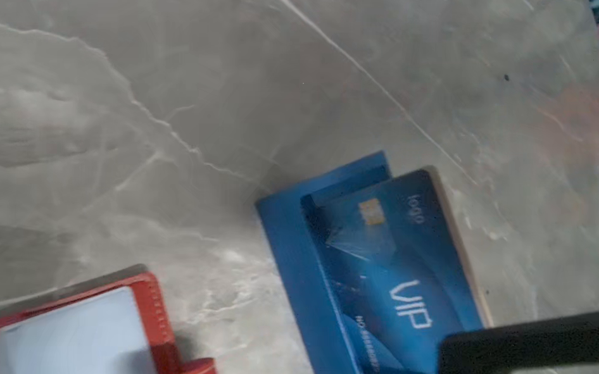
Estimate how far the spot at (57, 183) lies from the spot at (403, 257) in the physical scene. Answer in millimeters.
156 millimeters
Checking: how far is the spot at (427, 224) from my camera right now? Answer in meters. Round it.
0.21 meters
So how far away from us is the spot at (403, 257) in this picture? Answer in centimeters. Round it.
21 centimeters
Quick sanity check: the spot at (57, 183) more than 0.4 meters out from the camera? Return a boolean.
false
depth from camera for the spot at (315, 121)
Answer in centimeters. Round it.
27 centimeters
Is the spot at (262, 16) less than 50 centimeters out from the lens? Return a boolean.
true
